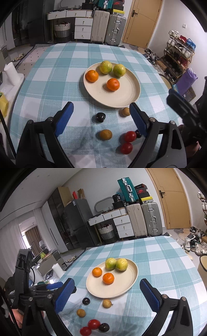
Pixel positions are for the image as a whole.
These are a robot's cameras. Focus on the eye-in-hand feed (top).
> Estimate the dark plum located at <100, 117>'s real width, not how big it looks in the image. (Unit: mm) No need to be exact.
26mm
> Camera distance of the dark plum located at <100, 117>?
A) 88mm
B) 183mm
B)
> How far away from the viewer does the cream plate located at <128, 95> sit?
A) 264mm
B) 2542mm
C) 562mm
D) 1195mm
A)
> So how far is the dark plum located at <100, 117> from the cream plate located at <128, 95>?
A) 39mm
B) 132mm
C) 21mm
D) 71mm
B)
